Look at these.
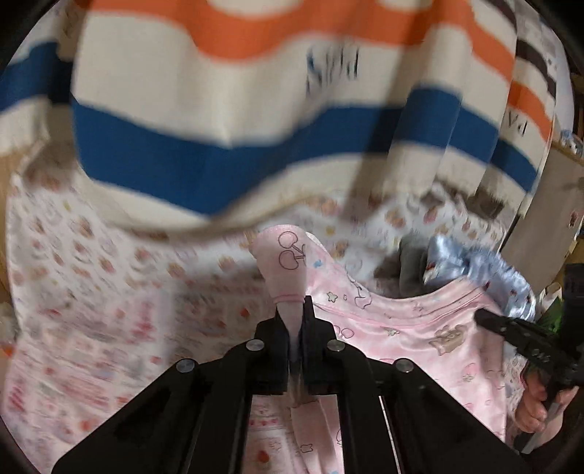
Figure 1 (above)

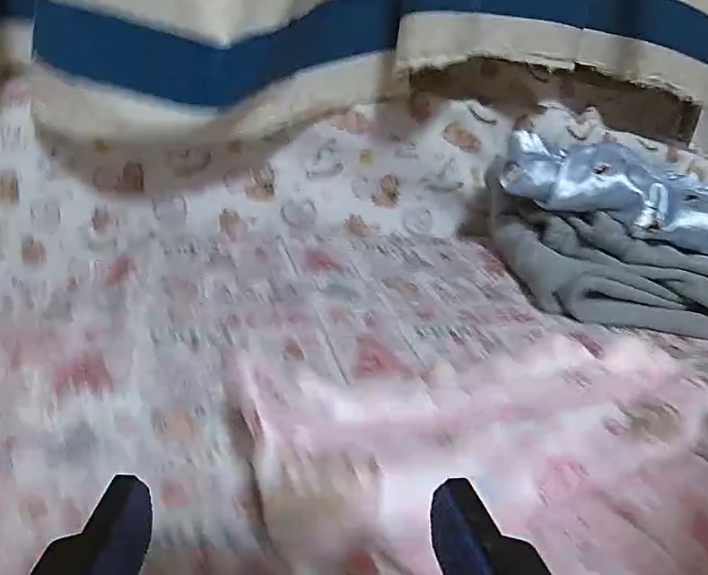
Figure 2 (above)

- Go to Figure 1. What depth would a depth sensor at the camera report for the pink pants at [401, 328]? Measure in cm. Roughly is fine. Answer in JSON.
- {"result_cm": 15}
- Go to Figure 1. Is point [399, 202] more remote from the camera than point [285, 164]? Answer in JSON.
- {"result": true}
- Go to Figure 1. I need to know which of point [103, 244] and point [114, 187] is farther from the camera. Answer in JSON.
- {"result": "point [103, 244]"}
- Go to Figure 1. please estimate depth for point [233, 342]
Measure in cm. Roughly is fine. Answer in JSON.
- {"result_cm": 21}
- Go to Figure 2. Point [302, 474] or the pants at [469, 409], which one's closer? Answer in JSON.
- {"result": "point [302, 474]"}
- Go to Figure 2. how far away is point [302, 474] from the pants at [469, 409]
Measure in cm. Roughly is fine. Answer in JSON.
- {"result_cm": 10}
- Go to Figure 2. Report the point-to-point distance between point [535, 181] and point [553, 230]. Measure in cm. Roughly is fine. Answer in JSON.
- {"result_cm": 4}
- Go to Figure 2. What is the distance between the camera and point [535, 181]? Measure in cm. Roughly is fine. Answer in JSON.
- {"result_cm": 47}
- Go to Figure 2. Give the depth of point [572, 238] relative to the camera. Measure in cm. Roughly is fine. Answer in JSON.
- {"result_cm": 46}
